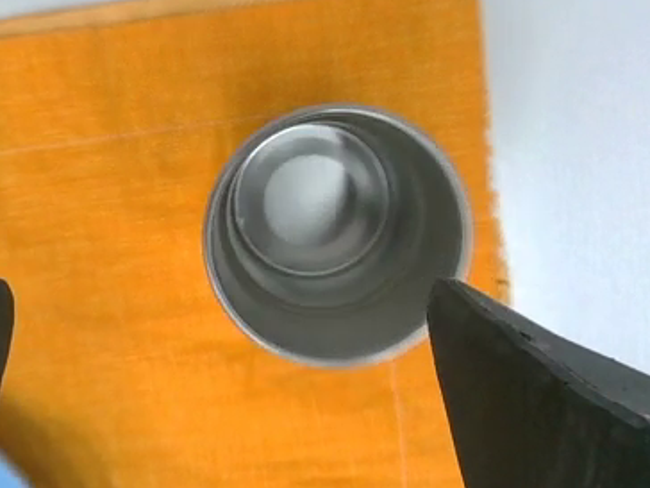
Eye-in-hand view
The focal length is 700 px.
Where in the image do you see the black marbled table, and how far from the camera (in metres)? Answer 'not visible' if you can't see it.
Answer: not visible
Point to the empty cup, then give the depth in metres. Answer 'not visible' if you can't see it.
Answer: (340, 231), 0.286 m
